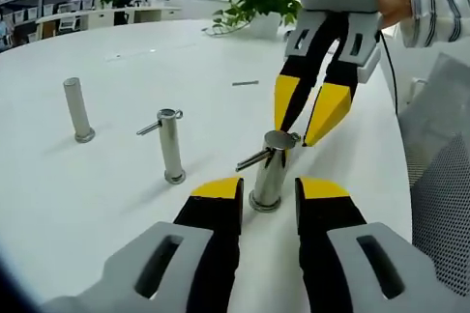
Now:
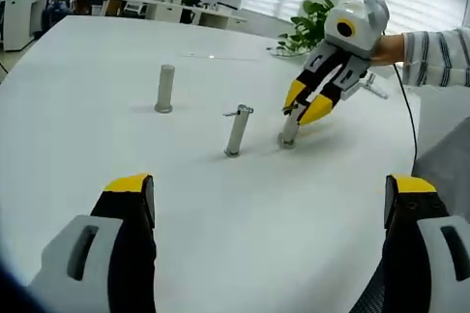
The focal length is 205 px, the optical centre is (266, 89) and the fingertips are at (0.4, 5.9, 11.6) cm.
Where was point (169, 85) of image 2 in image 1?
[79, 104]
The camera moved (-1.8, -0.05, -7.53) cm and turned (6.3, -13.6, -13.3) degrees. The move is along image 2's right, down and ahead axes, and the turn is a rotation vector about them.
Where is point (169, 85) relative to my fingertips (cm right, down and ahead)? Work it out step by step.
Same point in image 1: (79, 104)
Lens distortion: too large to triangulate
Depth by eye ~ 25.2 cm
Right of the camera ~ -13.0 cm
Down from the camera ~ -0.5 cm
From the fingertips = (right, down, depth) - fingertips = (-13.0, -0.5, 25.2) - (0.4, 5.9, 11.6) = (-13.4, -6.4, 13.6) cm
Between the fingers? no
